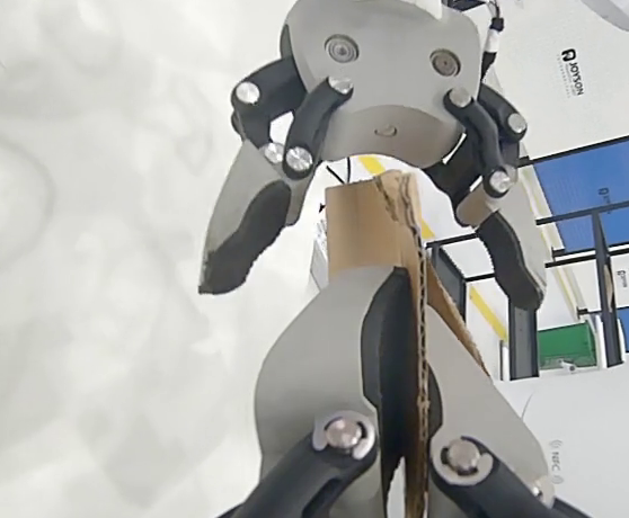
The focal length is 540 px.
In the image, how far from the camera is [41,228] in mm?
314

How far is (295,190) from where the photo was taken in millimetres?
183

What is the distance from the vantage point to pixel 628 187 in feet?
11.796

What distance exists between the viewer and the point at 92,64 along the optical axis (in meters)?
0.366

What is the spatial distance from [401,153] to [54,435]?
22.7 cm

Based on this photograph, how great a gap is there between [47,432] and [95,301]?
0.078 metres

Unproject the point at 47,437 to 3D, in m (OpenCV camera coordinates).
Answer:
(-0.136, 0.091, 0.289)

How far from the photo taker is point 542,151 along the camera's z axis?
374.7cm

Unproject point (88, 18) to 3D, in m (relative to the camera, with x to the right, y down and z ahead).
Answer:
(-0.138, -0.148, 0.369)

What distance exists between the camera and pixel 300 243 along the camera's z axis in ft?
1.752

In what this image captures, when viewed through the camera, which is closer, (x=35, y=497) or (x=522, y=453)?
(x=522, y=453)

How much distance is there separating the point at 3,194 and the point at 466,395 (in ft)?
0.914

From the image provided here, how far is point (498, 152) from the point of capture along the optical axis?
0.196 meters

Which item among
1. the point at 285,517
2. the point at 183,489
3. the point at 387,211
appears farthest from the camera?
the point at 183,489

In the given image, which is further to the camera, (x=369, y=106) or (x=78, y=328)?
(x=78, y=328)

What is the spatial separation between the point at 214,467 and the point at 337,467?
1.075 ft

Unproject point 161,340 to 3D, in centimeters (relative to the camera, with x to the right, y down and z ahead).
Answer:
(-9.9, 5.4, 36.8)

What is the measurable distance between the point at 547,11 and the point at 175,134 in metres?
3.522

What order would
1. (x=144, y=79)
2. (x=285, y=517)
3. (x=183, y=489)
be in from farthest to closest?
(x=144, y=79) > (x=183, y=489) > (x=285, y=517)

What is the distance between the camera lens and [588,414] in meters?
0.434

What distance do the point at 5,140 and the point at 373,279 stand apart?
0.849 feet

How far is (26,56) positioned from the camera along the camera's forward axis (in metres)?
0.327

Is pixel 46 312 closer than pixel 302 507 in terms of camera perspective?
No
